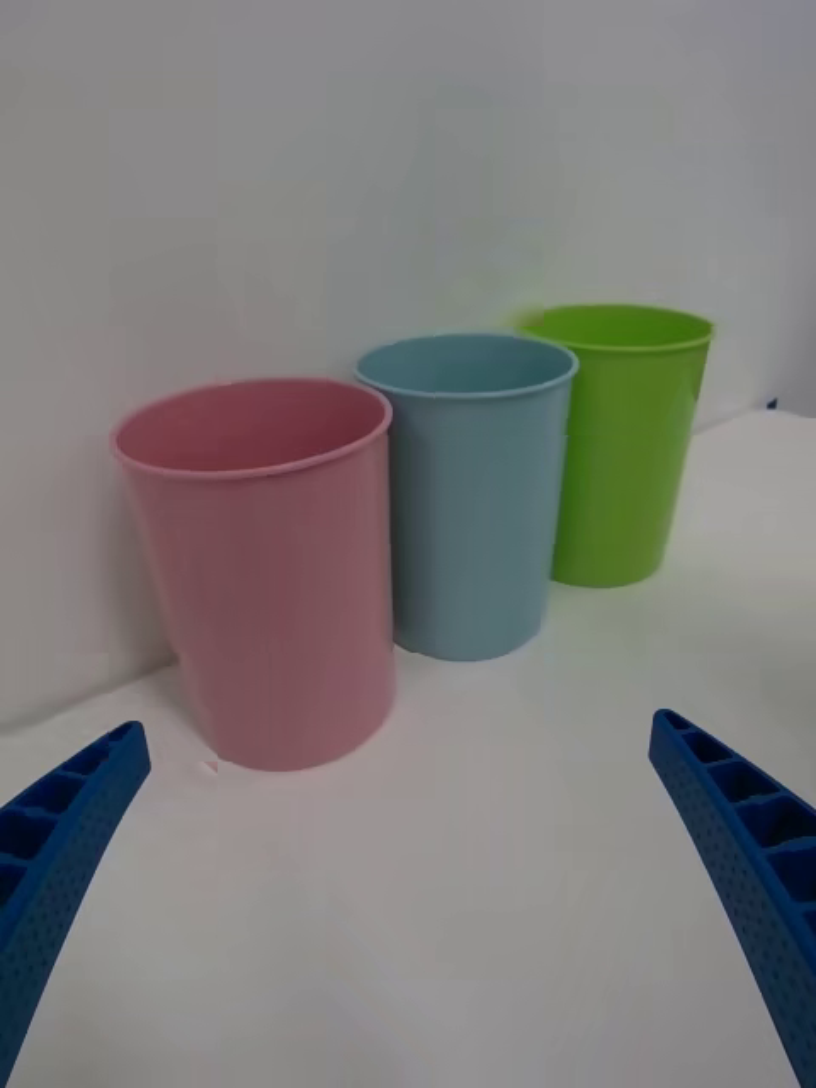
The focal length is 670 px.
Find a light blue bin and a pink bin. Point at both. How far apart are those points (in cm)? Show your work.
Light blue bin: pixel (476, 447), depth ≈ 44.1 cm
Pink bin: pixel (267, 541), depth ≈ 35.7 cm
Gap across the image ≈ 13.6 cm
Depth gap = 44.1 - 35.7 = 8.4 cm
Distance = sqrt(gap across the image^2 + depth gap^2) = sqrt(13.6^2 + 8.4^2) = 16.0 cm
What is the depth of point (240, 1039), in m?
0.31
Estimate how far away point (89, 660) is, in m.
0.51
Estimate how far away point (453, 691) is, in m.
0.51
